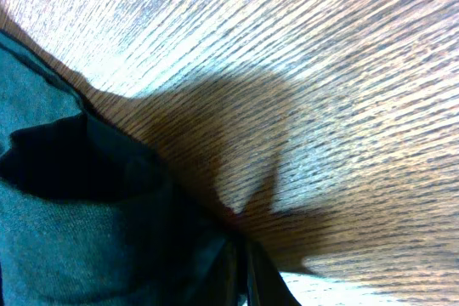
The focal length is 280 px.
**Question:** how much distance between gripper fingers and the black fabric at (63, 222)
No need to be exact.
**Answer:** I'd put it at 0.06 m.

